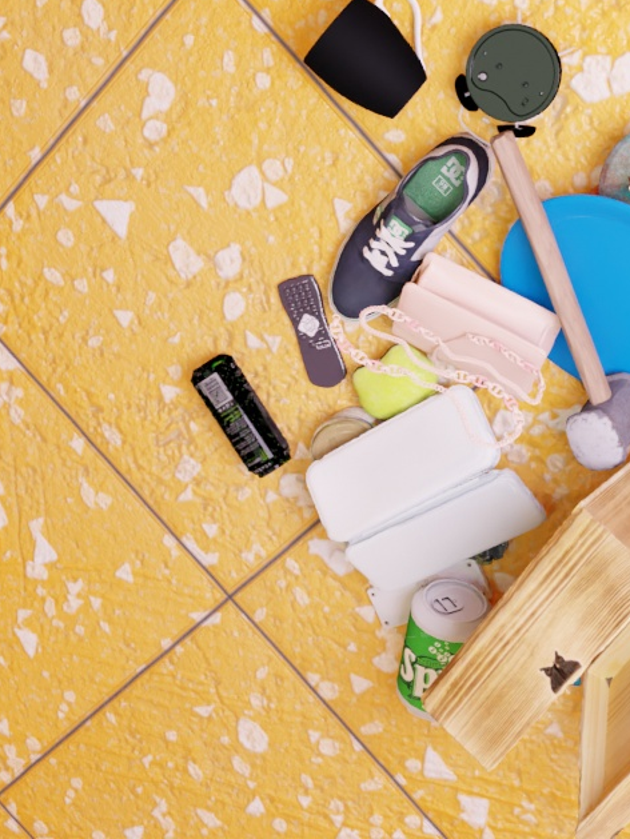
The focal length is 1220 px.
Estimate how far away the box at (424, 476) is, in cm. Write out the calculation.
Edge pixels: (326, 533), (498, 444)
Actual size ≈ 19.7 cm
Apparent size = √((498 − 326)² + (533 − 444)²) = 194 px
Distance from the camera = focal length × actual size / apparent size = 1220 × 19.7 / 194 = 123.9 cm
